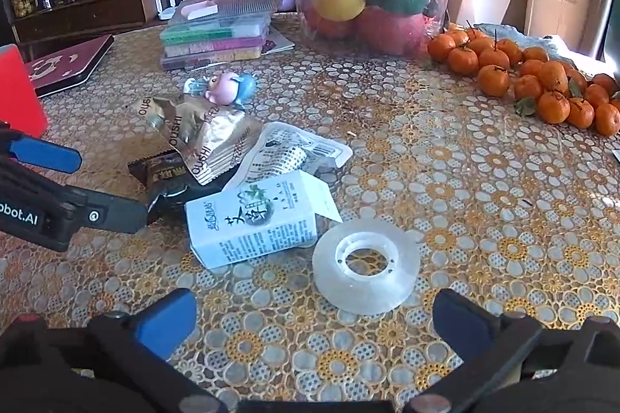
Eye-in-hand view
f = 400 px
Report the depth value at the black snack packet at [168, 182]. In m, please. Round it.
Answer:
0.24 m
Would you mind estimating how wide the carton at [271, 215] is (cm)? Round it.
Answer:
4 cm
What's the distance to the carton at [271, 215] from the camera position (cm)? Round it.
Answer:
21 cm
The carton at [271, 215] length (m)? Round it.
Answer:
0.08 m
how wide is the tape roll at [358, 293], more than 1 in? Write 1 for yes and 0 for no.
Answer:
1
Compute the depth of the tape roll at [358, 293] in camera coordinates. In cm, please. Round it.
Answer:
20 cm
